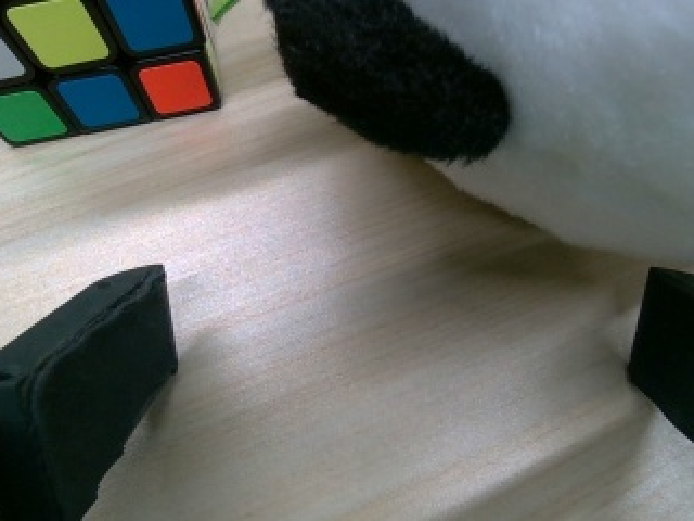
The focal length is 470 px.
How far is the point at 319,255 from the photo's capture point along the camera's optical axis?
108 millimetres

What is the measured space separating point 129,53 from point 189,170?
0.029m

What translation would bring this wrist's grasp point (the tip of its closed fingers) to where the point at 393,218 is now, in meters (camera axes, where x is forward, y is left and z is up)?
(0.000, 0.002, 0.012)

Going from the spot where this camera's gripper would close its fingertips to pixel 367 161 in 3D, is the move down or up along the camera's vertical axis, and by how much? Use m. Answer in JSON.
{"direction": "up", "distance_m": 0.027}

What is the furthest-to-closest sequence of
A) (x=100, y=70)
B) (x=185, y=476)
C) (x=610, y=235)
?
(x=100, y=70)
(x=185, y=476)
(x=610, y=235)

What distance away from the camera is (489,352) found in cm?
9.7

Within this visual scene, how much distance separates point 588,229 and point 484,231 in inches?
1.58

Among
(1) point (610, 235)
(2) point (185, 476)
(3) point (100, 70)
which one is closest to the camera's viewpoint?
(1) point (610, 235)

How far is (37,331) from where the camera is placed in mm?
65

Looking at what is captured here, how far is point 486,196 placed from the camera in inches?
3.10

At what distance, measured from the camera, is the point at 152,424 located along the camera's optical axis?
3.67 inches

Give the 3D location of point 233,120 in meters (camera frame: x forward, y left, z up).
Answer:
(0.126, 0.030, 0.037)

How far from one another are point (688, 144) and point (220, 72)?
0.117m

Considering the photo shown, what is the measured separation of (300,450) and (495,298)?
0.169 feet

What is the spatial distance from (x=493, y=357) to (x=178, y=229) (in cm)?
7.7

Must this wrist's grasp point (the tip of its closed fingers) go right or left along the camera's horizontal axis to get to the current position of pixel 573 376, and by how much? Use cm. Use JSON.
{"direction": "right", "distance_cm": 3.3}

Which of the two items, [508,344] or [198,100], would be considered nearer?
[508,344]

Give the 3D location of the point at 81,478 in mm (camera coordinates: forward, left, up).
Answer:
(63, 35, -29)

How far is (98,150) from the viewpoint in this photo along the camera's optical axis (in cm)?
12.3

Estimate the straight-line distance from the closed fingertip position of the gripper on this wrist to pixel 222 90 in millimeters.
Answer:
71

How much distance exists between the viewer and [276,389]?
3.76 inches

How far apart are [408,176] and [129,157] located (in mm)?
72

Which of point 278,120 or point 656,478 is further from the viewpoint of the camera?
point 278,120

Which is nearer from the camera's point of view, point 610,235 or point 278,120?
point 610,235

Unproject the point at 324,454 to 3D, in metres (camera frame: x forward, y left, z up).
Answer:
(0.090, 0.004, -0.037)

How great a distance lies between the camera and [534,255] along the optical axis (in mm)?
106

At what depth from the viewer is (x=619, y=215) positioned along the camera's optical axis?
63 millimetres
